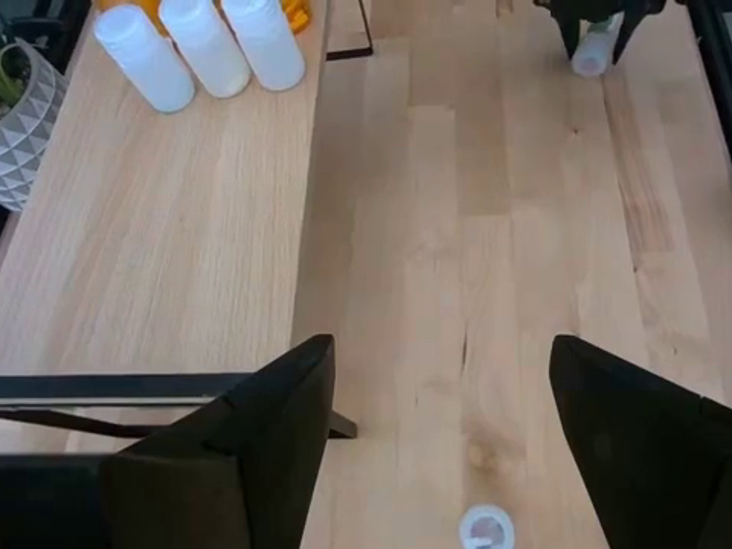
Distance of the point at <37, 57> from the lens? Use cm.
44.2
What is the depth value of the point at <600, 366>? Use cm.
8.4
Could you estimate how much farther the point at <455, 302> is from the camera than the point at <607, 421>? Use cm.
32.1
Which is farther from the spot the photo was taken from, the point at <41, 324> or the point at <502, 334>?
point at <502, 334>
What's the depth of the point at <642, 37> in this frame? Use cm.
47.7
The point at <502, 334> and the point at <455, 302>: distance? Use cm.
4.6
